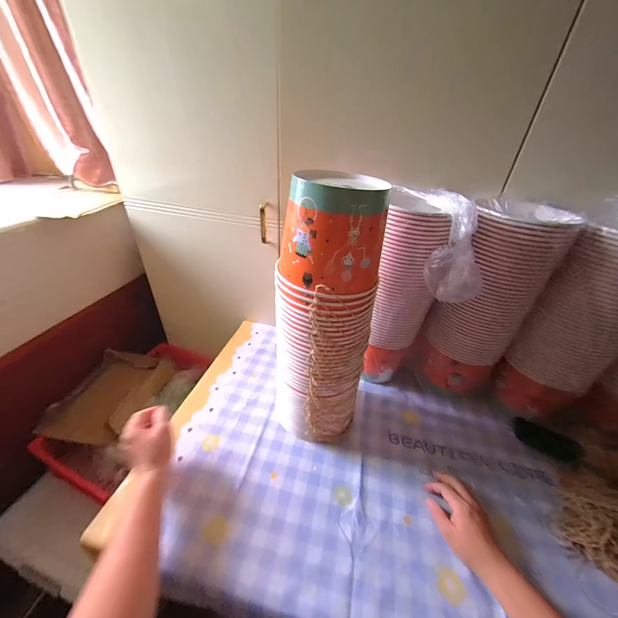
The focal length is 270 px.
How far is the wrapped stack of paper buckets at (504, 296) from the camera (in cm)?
55.9
